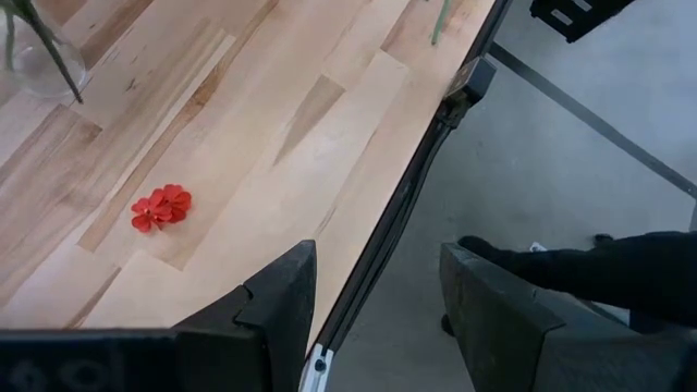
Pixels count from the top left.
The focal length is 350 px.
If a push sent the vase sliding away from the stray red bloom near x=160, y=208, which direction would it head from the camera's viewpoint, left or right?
left
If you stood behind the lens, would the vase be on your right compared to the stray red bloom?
no
